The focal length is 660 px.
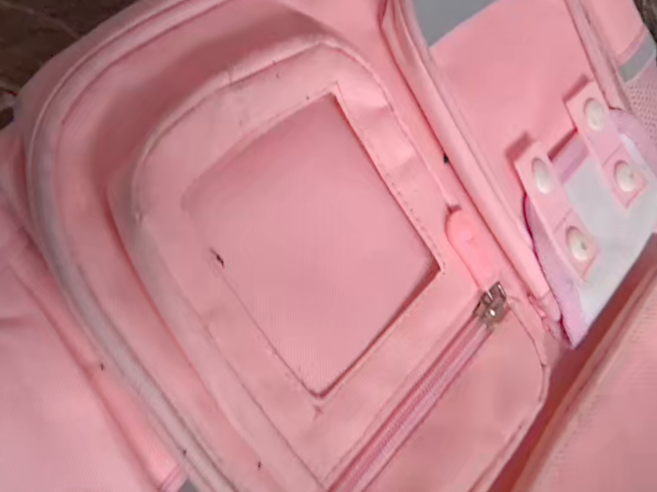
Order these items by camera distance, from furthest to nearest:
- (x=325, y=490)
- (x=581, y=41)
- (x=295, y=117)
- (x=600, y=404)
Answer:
(x=581, y=41), (x=600, y=404), (x=295, y=117), (x=325, y=490)

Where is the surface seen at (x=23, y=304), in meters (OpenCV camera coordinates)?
(-0.081, 0.016, 0.185)

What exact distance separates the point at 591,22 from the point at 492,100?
120 mm

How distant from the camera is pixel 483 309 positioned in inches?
9.72

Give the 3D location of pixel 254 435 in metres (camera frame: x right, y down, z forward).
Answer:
(-0.021, 0.053, 0.196)

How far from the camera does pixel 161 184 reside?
197 mm

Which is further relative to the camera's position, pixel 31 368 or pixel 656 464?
pixel 656 464

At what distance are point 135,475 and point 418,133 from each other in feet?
0.469

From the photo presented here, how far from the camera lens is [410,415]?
0.223m

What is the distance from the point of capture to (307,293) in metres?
0.215

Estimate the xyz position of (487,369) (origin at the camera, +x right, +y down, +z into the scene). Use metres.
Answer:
(0.060, 0.044, 0.240)

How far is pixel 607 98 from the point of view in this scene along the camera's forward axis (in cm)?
32.4

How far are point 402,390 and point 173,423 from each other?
78mm

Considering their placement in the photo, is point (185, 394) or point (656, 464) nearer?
point (185, 394)

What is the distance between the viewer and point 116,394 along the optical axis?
0.646 ft

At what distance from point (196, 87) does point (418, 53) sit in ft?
0.281

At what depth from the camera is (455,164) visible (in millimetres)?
245

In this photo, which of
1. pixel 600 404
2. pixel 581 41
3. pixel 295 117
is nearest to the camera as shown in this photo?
pixel 295 117

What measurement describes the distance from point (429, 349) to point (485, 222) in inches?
2.14

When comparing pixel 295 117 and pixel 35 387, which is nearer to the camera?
pixel 35 387

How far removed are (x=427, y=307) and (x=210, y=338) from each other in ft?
0.265

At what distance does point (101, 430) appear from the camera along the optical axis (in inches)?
7.54

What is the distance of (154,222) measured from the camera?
0.194m
